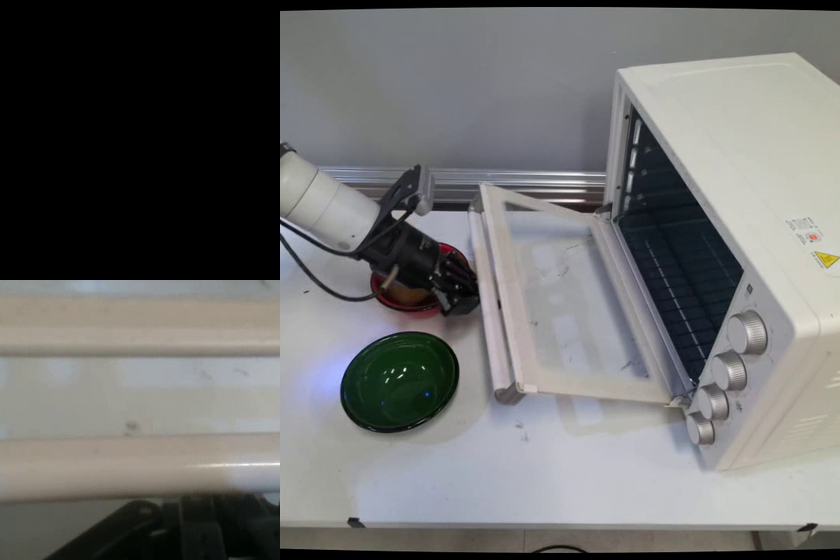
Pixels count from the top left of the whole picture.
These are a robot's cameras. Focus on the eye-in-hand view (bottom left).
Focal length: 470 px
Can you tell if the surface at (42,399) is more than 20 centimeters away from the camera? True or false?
true
